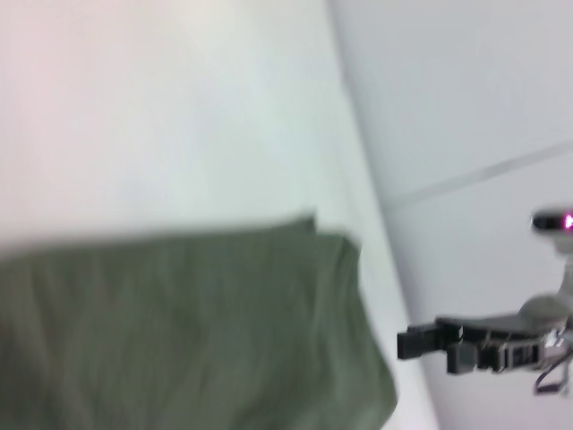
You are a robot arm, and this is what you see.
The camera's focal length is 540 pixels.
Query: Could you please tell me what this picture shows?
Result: It shows a blurry view of dark green fabric on a pale surface, with part of a black and white robotic device at the right.
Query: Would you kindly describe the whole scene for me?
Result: A piece of dark green cloth lies across the lower left on a smooth, whitish surface. To the right is a pale grey background with a thin line across it, and a black and white mechanical device with a small pink light reaches in from the right edge. The image is rather blurry overall.
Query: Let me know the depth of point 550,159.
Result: 29.6in
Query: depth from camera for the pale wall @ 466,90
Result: 31.6in
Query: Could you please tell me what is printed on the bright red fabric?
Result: The fabric is dark green, with no visible print.
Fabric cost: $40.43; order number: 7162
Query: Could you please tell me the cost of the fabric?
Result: The fabric cost is $40.43.
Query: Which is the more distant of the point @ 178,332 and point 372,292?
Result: point 372,292
